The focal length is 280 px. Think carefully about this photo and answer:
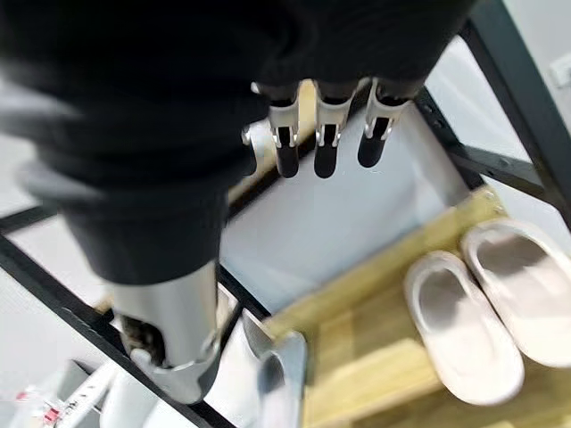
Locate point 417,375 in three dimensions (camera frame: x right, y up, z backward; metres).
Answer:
(0.197, -0.201, -0.379)

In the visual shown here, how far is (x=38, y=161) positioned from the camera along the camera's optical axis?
0.054 m

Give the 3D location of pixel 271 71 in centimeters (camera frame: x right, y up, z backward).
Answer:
(0.0, 3.6, -6.4)

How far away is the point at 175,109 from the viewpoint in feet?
0.165

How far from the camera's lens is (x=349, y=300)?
0.592 meters

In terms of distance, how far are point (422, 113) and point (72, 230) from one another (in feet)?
1.710

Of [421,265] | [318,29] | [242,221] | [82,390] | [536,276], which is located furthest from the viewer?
[82,390]

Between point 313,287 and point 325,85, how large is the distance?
54.1cm

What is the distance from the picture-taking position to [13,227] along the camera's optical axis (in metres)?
0.393

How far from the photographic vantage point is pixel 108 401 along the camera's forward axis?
1018 millimetres

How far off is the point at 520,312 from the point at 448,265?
0.354 ft

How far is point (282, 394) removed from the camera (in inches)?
19.65

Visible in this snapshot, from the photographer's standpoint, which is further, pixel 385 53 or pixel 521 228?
pixel 521 228

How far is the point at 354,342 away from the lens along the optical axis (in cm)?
51.5

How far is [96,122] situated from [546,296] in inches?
17.44

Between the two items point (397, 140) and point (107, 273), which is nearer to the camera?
point (107, 273)

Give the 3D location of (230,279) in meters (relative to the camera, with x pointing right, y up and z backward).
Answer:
(-0.096, -0.120, -0.638)

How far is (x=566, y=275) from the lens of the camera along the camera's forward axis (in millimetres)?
314

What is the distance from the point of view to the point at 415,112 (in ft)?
1.515

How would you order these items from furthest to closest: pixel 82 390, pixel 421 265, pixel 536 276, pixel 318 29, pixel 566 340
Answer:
pixel 82 390 > pixel 421 265 > pixel 536 276 > pixel 566 340 > pixel 318 29

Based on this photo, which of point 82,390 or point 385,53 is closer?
point 385,53

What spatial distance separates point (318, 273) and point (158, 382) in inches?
20.86

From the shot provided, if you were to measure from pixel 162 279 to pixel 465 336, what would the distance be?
40.9cm
